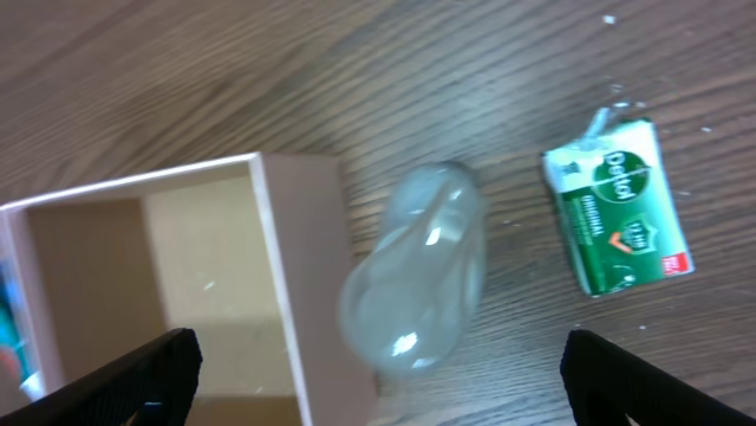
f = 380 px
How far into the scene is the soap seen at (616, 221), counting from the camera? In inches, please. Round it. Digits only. 8
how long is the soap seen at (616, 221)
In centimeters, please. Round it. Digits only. 10
